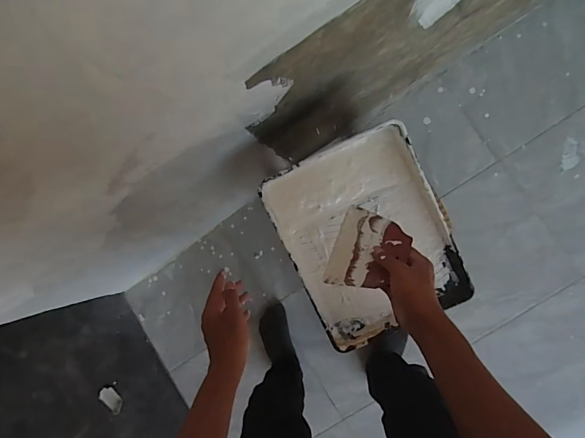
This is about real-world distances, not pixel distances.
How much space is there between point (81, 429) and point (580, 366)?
1.547 metres

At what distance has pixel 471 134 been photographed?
113.5 cm

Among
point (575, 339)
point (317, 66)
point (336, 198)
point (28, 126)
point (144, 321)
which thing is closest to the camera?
point (28, 126)

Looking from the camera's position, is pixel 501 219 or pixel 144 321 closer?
pixel 501 219

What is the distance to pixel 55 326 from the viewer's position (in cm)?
133.4

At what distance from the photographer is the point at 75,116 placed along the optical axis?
15.48 inches

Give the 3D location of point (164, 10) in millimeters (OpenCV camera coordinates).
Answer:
(-105, -171, 326)

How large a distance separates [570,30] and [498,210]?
20.99 inches

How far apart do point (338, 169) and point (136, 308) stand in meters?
0.878

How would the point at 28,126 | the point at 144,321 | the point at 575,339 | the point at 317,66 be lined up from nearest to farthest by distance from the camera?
1. the point at 28,126
2. the point at 317,66
3. the point at 575,339
4. the point at 144,321

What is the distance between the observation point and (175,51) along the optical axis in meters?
0.382

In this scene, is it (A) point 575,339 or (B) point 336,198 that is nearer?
(B) point 336,198

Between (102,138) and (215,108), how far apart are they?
15.4 cm

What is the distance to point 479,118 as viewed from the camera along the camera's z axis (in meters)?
1.129

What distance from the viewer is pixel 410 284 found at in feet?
1.641

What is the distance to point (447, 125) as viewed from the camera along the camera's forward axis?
115.6cm

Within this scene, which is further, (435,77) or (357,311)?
(435,77)

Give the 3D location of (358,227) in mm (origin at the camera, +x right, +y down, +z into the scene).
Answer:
(98, 12, 588)

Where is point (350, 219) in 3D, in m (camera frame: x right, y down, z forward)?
(0.087, 0.000, 0.597)

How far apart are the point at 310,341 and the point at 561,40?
111.7 cm

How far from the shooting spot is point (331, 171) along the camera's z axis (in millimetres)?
735

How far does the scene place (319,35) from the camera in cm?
52.5

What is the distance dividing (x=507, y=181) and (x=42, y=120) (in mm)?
1120
